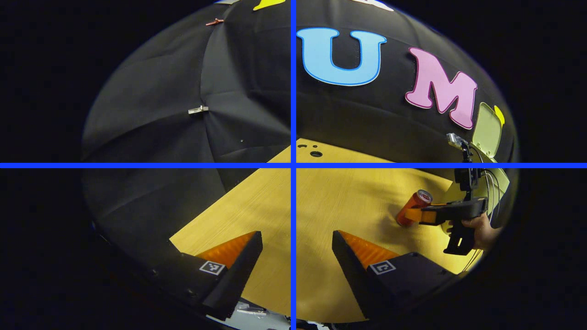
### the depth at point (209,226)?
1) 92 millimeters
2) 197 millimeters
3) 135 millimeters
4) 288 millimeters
4

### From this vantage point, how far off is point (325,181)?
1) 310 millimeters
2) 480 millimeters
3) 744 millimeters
2

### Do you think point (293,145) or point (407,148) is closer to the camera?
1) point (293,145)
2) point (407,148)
2

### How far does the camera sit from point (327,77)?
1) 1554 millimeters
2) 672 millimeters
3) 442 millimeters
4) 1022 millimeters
3

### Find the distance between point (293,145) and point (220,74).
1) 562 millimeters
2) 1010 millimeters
1

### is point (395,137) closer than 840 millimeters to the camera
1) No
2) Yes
2

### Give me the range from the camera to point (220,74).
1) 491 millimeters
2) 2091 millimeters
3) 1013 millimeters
1

